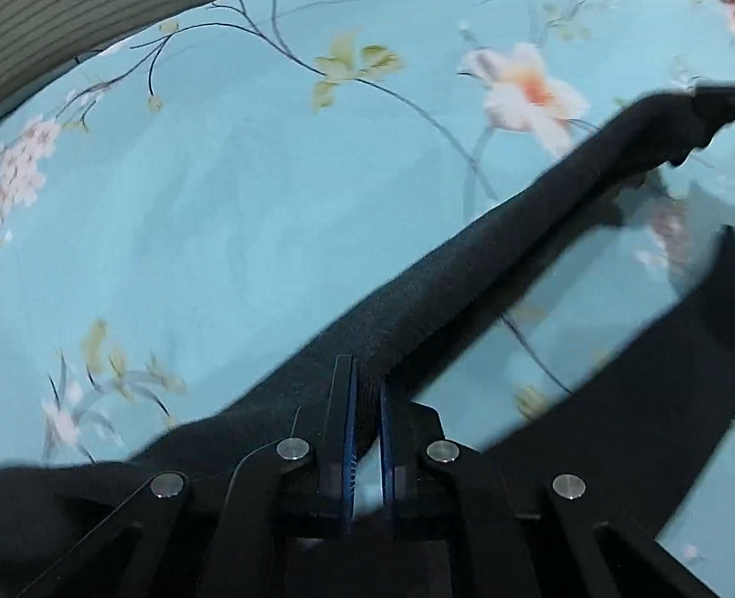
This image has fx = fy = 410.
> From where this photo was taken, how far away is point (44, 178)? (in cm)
Around 22.6 cm.
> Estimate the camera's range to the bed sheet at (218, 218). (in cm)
Estimated at 24.3 cm.
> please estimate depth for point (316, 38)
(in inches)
Estimated at 10.3 in.
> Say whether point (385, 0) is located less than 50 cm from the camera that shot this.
Yep
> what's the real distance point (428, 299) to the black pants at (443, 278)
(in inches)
Best guess: 0.5 in.
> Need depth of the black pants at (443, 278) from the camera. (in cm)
The black pants at (443, 278) sits about 16.4 cm away.
